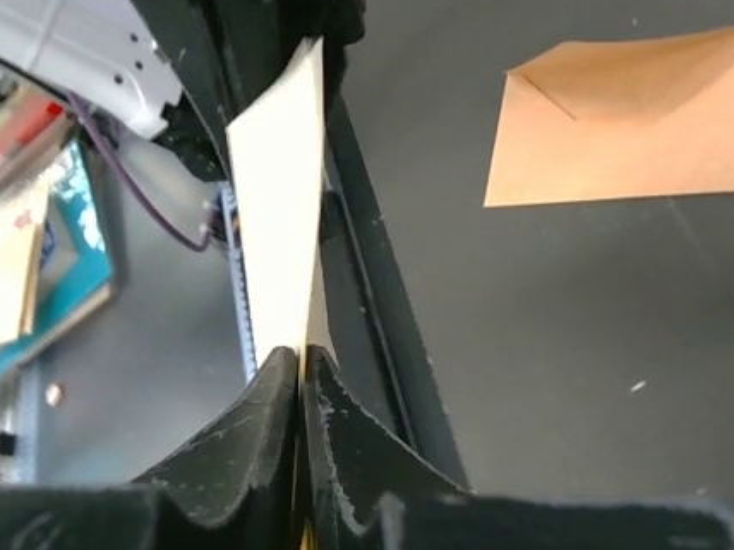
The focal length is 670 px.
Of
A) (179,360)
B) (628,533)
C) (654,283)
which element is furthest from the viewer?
(179,360)

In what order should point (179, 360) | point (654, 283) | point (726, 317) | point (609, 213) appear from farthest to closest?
1. point (179, 360)
2. point (609, 213)
3. point (654, 283)
4. point (726, 317)

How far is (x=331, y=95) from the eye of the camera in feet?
0.782

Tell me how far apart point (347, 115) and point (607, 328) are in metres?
0.319

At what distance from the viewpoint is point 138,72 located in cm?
49.1

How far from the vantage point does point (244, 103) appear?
0.192 meters

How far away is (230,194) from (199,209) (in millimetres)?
45

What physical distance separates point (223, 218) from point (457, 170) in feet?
0.882

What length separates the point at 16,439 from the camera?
2.564 feet

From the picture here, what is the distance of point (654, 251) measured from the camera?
1.342 ft

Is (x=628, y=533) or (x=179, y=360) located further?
(x=179, y=360)

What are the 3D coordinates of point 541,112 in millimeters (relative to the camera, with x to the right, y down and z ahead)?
(124, -117, 489)

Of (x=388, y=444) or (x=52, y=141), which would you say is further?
(x=52, y=141)

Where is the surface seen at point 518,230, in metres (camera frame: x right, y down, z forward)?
(0.103, -0.031, 0.469)

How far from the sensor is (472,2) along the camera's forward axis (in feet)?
1.870

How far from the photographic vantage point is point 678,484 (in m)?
0.362

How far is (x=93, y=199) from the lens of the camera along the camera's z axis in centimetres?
81.3

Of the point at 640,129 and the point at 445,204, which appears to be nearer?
the point at 640,129

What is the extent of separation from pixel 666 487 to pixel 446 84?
34.2 centimetres

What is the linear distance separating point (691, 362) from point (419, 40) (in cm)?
35.9

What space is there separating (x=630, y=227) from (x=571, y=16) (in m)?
0.179

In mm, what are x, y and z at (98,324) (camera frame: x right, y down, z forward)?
(-311, 58, 756)

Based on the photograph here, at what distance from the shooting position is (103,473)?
2.149ft
